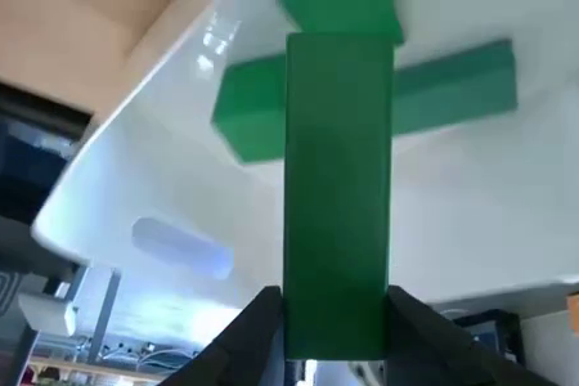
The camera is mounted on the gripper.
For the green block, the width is 0.023 m.
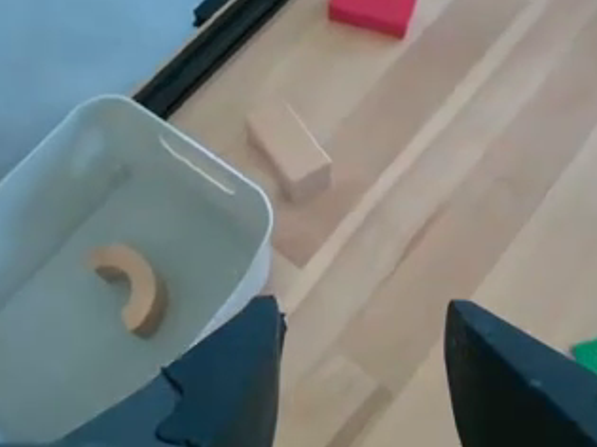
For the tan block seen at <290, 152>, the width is 0.032 m.
